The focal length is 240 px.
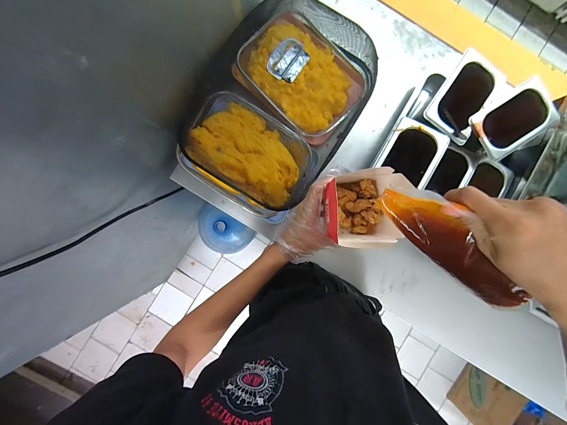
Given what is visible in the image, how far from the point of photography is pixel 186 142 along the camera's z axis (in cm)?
57.4

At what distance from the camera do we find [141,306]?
1496mm

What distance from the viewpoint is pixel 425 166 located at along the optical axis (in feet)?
1.70

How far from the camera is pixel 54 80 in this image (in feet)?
0.96

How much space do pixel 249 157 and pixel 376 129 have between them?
356 millimetres

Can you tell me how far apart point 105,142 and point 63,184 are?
94mm

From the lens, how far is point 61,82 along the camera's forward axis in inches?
11.88

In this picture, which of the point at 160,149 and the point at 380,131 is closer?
the point at 160,149

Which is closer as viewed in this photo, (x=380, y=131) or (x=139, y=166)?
(x=139, y=166)

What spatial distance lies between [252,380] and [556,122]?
78.5 centimetres

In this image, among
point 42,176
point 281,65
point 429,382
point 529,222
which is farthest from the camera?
point 429,382

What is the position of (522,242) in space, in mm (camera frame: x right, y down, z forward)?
(198, 25, 202)

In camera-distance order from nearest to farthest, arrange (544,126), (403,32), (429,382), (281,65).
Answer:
(281,65) → (544,126) → (403,32) → (429,382)

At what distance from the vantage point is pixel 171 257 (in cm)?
119.1

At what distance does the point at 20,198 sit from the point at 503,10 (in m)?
2.71

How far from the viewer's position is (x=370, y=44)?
0.56 metres

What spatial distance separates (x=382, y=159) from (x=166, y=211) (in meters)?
0.69

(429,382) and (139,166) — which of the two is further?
(429,382)

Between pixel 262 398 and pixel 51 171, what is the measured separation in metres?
0.43

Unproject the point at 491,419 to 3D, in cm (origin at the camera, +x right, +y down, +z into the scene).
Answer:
(106.7, 106.0, 125.1)

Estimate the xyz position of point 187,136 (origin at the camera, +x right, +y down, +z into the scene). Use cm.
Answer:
(-22.4, -17.8, 56.9)

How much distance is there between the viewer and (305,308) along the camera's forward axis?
14.83 inches

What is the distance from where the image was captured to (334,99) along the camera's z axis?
608 millimetres
